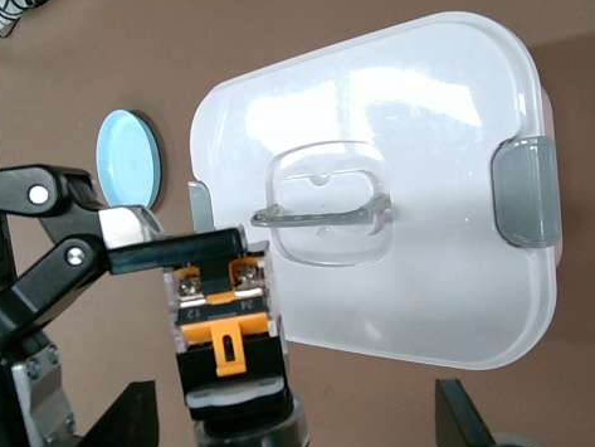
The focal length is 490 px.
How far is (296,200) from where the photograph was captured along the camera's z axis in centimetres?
40.6

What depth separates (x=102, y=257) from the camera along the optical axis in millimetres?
174

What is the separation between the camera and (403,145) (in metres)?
0.33

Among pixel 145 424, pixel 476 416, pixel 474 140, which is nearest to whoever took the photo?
pixel 476 416

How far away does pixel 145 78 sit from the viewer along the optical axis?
79.3 cm

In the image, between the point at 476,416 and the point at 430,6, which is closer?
the point at 476,416

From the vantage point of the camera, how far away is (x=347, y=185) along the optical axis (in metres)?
0.37

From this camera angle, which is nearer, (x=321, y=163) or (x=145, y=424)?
(x=145, y=424)

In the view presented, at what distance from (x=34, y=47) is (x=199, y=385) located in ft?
3.67

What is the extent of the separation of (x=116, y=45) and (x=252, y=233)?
22.24 inches

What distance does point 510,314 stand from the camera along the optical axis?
0.975ft

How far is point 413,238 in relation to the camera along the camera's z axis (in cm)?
33.6

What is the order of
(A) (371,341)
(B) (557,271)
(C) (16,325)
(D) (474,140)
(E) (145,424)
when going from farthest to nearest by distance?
(B) (557,271)
(A) (371,341)
(D) (474,140)
(C) (16,325)
(E) (145,424)

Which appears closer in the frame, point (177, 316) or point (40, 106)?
point (177, 316)

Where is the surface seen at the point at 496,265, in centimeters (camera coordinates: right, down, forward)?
(12.5, 2.6, 29.8)

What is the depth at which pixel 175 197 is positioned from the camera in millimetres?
783

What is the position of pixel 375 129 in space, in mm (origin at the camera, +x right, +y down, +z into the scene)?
(56, -67, 344)

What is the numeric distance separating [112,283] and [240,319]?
859 millimetres

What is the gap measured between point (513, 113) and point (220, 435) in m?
0.23

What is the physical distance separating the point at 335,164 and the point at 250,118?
0.10 metres

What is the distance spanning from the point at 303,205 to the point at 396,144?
0.334 ft

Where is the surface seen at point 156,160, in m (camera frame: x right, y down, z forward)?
(-0.223, -0.101, 0.788)

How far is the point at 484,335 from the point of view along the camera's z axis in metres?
0.31
